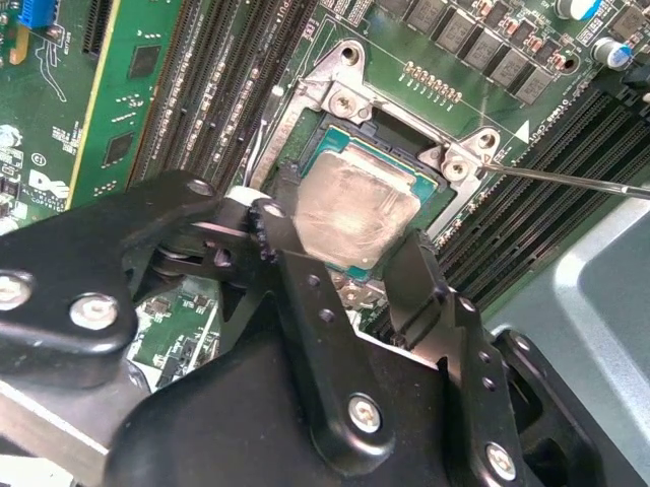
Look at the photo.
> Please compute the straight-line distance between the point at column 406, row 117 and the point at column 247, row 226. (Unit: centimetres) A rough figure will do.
6 cm
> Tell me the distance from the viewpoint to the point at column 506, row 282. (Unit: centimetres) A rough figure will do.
18 cm
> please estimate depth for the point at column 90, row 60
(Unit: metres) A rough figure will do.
0.13 m
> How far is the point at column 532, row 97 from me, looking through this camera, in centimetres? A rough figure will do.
13 cm
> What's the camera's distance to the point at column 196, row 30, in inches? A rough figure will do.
5 in
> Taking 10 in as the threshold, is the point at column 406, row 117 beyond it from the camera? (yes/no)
no
